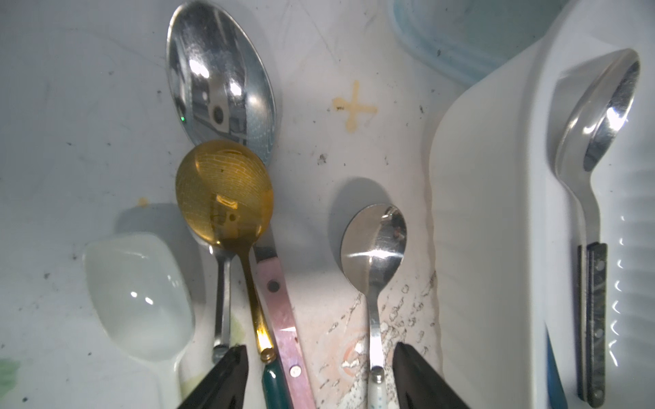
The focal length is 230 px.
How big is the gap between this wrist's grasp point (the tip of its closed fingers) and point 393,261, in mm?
50

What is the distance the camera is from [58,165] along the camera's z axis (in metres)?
0.100

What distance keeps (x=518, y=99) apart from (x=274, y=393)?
0.149 m

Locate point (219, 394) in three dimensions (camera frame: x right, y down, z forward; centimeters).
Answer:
(-3.0, 5.0, 6.7)

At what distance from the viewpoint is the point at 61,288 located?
0.345 ft

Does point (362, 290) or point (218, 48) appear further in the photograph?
point (362, 290)

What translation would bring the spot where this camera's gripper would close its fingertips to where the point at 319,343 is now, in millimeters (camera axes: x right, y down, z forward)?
(-1, 18, 35)

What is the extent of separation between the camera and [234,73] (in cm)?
8.7

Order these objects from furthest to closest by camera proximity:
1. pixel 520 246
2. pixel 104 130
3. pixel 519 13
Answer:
pixel 519 13 → pixel 104 130 → pixel 520 246

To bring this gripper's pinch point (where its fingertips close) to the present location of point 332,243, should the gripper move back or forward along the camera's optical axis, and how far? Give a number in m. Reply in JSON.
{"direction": "forward", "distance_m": 0.029}

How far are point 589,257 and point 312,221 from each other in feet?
0.587

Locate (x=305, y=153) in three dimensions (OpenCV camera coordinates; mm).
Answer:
(-8, -29, 117)

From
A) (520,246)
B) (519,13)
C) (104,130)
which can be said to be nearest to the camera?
(520,246)

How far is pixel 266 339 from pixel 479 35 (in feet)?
0.615

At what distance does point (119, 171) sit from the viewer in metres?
0.104

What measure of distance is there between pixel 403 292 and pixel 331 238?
54 millimetres

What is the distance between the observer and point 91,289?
0.095m

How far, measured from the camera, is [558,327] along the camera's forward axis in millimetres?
156

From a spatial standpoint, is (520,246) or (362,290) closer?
(520,246)

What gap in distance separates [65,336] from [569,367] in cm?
30.6

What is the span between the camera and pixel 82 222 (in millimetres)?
104

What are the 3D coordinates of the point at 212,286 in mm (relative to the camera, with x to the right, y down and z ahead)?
(-55, 34, 116)

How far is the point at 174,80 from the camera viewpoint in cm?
8.8

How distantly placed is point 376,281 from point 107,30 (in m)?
0.161

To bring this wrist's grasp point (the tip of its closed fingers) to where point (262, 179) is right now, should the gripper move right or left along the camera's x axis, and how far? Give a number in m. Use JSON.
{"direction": "left", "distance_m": 0.027}

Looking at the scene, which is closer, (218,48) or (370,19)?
(218,48)

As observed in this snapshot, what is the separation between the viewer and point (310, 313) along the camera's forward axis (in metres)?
0.127
